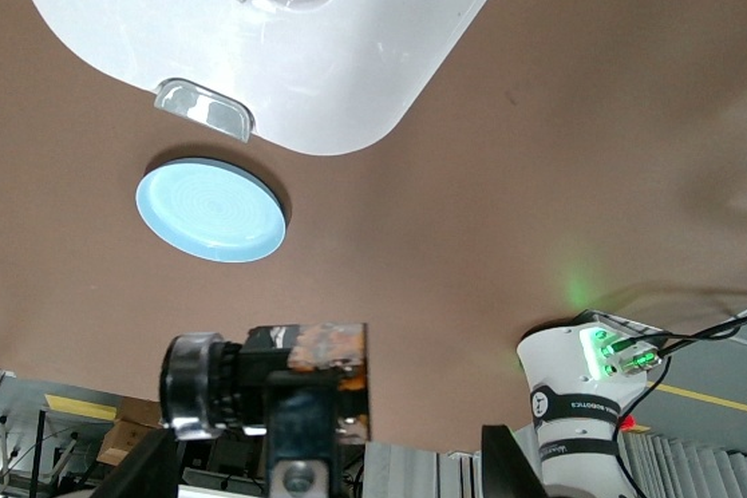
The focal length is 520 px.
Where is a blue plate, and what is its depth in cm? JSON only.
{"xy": [206, 206], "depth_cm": 66.1}
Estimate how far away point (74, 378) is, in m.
1.167
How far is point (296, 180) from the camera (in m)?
0.616
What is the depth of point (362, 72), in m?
0.321
